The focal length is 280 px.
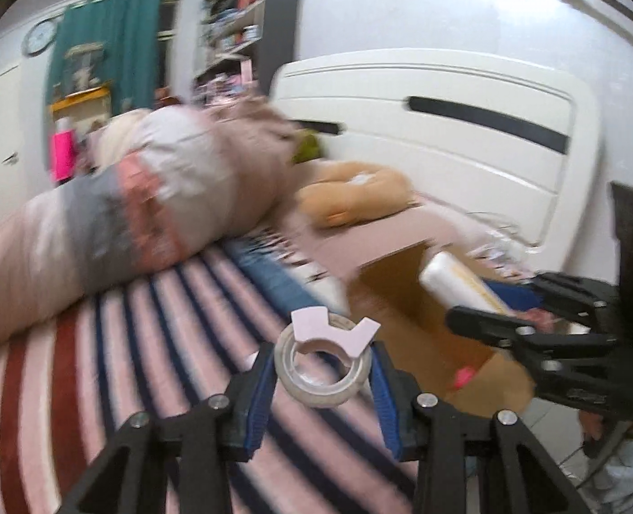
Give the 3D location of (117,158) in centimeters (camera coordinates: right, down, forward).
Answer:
(-125.4, -65.1, 133.4)

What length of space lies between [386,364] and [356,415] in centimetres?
26.2

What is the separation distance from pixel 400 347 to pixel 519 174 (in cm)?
64.2

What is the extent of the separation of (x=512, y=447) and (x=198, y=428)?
3.46 inches

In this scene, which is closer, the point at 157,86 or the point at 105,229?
the point at 105,229

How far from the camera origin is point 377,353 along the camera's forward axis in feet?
0.349

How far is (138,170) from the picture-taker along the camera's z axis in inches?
19.42

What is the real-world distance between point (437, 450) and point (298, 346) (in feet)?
0.242

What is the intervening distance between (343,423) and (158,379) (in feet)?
0.876

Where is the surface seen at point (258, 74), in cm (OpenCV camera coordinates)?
(-32.2, -101.6, 126.5)

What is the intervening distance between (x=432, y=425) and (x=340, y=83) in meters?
1.191

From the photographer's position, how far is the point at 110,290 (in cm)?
49.1

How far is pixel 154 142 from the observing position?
49.0 cm

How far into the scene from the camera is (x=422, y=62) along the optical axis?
686 mm

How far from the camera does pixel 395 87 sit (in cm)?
79.2

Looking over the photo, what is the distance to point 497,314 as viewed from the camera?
12.6 centimetres

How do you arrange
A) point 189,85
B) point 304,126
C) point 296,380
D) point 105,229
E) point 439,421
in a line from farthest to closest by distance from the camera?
1. point 189,85
2. point 304,126
3. point 105,229
4. point 296,380
5. point 439,421

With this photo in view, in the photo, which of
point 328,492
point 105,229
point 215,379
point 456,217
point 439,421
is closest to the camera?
point 439,421

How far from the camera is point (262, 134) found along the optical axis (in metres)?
0.648

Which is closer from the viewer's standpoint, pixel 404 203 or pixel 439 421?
pixel 439 421

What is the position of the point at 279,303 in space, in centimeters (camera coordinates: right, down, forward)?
(-6.8, 8.5, 49.9)

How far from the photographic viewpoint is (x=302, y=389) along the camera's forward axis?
0.101m

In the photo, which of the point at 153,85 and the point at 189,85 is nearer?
the point at 153,85
